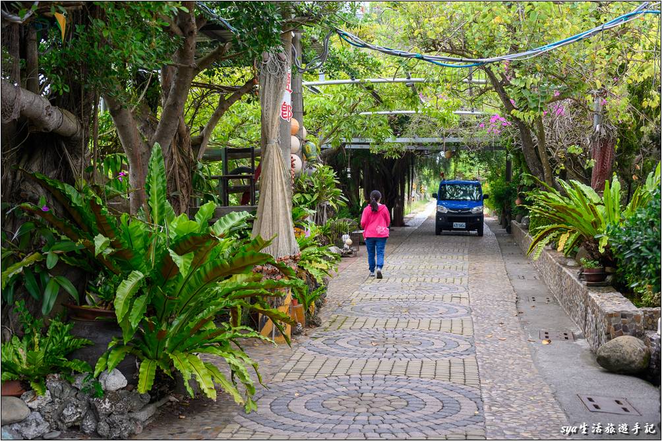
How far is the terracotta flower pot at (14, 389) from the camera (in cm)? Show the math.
Opposite edges: (1, 390), (24, 390)
Actual size ≈ 16.5 cm
Apparent size = 24 − 1 = 23 px
Focal length ≈ 710 px
Distance from the camera = focal length × actual size ÷ apparent size = 710 × 16.5 ÷ 23 = 509.3 cm
